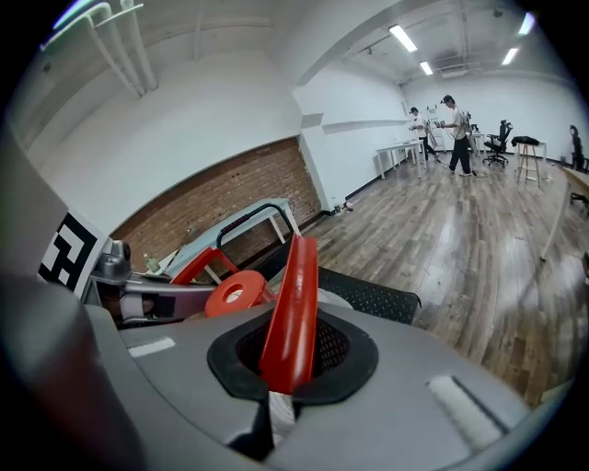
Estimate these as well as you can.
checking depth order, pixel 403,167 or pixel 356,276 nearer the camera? Pixel 356,276
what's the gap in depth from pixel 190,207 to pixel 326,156 Roughly 0.57 m
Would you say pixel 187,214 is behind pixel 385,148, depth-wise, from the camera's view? No
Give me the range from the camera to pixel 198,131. Roughly 1.15 m
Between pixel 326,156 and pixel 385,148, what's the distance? Roughly 1.76 m
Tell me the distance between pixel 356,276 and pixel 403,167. Roughly 3.98 m
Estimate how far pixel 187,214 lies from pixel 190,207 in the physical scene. Roughly 0.10 m
